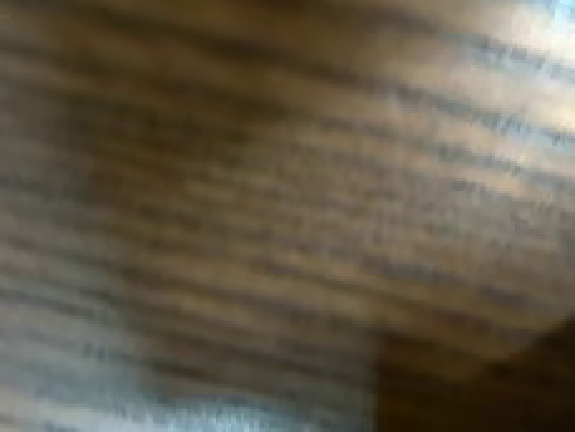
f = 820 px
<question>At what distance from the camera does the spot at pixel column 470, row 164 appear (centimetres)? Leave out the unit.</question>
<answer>8</answer>
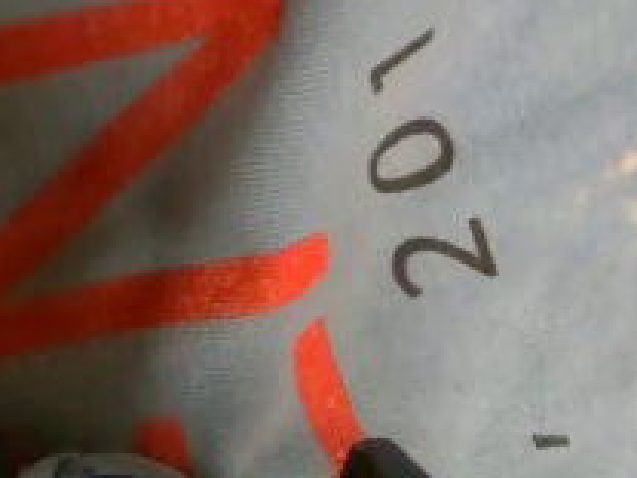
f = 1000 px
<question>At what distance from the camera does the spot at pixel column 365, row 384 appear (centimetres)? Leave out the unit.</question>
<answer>15</answer>
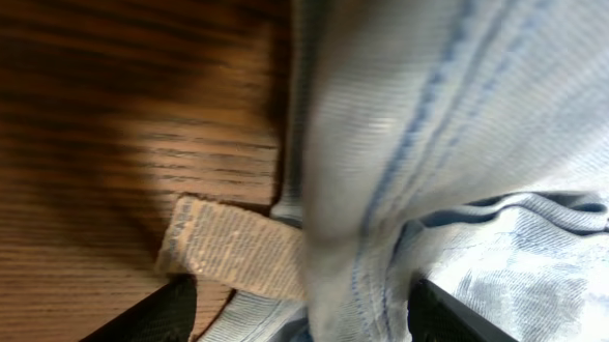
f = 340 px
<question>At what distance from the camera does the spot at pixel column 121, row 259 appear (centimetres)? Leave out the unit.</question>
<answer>8</answer>
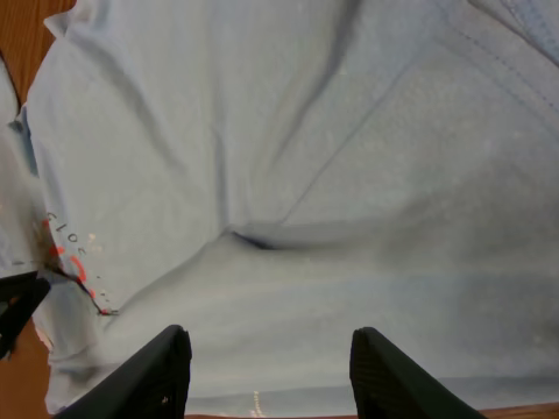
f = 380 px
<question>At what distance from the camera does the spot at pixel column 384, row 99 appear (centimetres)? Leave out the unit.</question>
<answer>17</answer>
